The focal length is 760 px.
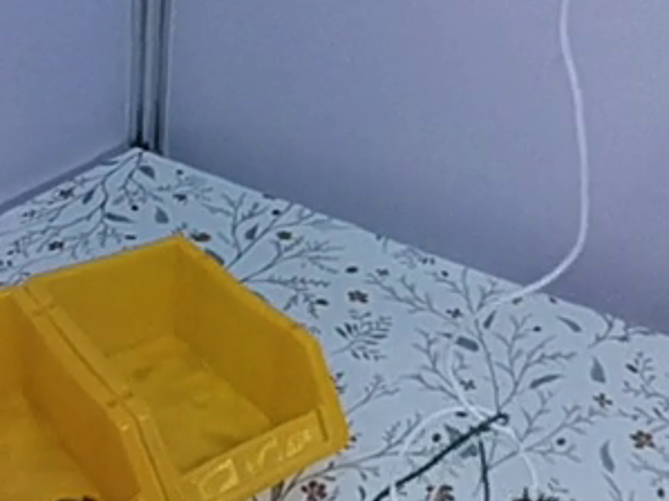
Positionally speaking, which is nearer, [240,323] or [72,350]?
[72,350]

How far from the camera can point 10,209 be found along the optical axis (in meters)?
0.65

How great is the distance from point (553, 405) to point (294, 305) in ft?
0.69

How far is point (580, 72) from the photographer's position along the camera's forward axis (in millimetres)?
618

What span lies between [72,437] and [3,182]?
359 millimetres

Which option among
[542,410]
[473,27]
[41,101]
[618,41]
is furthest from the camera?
[41,101]

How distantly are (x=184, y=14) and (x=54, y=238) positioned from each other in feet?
0.97

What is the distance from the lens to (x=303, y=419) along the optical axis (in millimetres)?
429

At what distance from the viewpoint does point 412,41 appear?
67.4 cm

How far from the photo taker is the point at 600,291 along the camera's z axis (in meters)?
0.69

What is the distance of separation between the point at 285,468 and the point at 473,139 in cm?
38.8

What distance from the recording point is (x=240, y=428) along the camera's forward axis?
471 mm

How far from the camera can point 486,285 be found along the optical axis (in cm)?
65.5

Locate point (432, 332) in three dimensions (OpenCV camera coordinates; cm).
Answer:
(7.6, 6.4, 58.8)

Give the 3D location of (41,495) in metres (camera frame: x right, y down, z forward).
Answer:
(-0.162, 0.142, 0.395)

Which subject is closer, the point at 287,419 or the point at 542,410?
the point at 287,419

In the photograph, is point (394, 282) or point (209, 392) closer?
point (209, 392)

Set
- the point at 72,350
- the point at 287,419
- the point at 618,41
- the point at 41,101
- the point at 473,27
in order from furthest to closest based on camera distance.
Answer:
the point at 41,101 > the point at 473,27 > the point at 618,41 > the point at 287,419 > the point at 72,350

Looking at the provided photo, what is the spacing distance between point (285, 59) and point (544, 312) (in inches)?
13.81

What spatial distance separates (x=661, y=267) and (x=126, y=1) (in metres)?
0.59

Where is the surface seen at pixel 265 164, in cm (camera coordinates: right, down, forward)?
(-7.4, -9.1, 80.6)

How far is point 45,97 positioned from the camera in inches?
27.33

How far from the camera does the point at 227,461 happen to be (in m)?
0.39
